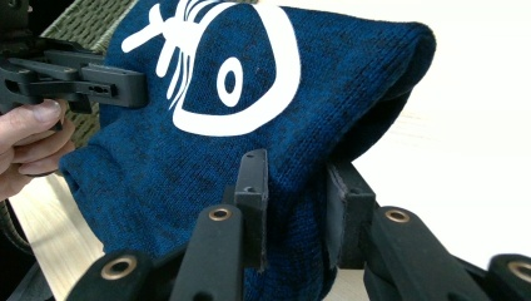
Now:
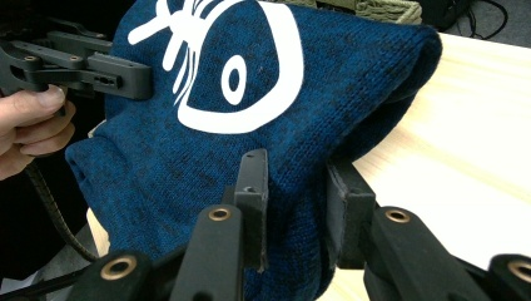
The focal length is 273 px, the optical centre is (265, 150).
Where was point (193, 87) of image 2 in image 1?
moved
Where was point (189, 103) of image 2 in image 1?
moved
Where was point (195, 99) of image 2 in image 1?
moved
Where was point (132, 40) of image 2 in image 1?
moved
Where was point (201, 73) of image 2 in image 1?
moved
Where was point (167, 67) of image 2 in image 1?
moved
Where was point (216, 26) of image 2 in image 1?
moved
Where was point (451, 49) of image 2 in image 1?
out of view
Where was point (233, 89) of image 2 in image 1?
moved
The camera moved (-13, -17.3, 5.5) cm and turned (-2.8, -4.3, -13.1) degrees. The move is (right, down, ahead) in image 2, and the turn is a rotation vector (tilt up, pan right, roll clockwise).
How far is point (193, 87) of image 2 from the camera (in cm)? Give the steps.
In image 1: it moved, so can't triangulate
Depth by eye ≈ 15.7 cm
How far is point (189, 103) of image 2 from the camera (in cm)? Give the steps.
In image 1: it moved, so can't triangulate
Depth by eye ≈ 15.9 cm
